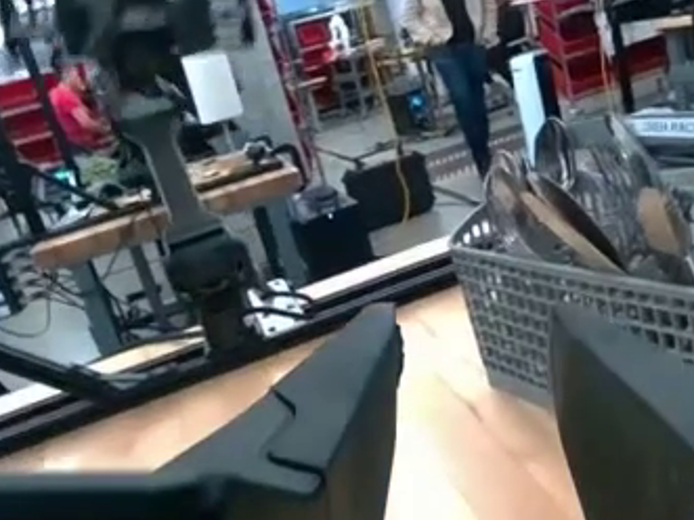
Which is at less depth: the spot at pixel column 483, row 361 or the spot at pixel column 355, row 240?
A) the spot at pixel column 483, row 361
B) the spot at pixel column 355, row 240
A
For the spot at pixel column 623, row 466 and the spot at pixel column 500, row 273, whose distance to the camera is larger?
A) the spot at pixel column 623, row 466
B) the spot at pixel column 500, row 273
B
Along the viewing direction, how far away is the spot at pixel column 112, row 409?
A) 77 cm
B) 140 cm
A
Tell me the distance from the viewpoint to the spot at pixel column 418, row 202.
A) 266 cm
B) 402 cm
B
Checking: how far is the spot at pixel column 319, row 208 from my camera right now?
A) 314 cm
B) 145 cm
A
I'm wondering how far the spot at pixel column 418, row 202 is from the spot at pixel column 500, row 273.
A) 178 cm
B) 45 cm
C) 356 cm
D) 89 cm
C
